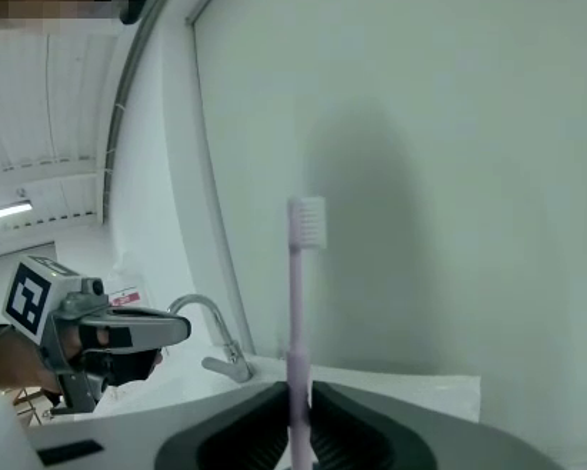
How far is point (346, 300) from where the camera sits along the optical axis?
0.49m

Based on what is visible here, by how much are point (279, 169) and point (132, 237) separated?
1.54 meters

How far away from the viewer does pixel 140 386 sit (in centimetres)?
53.1

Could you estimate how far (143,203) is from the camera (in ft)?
3.58

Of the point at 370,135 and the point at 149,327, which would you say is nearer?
the point at 149,327

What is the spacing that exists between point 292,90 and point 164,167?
557 mm

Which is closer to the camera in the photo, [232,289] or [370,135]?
[370,135]

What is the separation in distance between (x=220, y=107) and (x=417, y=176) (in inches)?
30.24

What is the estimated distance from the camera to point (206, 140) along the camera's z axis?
877 millimetres

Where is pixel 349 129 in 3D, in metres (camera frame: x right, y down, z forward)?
(0.120, -0.236, 0.460)

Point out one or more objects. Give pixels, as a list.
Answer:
- pale pink toothbrush (300,339)

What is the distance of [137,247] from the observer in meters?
1.39

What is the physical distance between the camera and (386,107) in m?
0.40

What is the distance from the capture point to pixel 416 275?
1.250ft

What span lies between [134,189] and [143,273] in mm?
588

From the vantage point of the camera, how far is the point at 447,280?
1.116ft

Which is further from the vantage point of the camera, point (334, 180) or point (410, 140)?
point (334, 180)

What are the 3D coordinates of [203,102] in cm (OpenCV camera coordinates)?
(-39.8, -60.8, 89.1)
